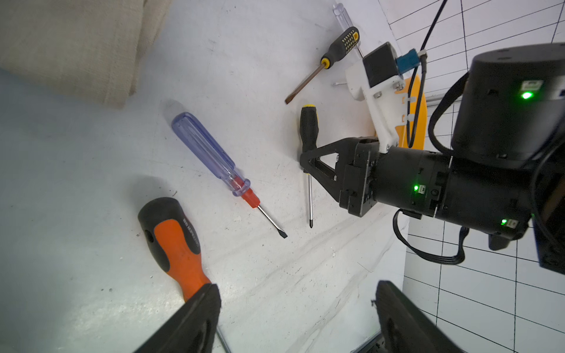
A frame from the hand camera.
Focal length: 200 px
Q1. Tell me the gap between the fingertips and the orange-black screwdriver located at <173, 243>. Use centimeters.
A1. 9.5 centimeters.

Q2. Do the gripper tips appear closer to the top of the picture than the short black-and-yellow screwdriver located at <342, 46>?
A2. No.

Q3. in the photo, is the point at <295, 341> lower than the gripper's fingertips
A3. Yes.

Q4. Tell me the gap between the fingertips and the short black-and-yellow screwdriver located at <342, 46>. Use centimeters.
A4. 32.3 centimeters.

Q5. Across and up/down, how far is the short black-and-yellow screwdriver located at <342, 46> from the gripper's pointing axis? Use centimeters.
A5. Right: 7.9 centimeters, up: 11.8 centimeters.

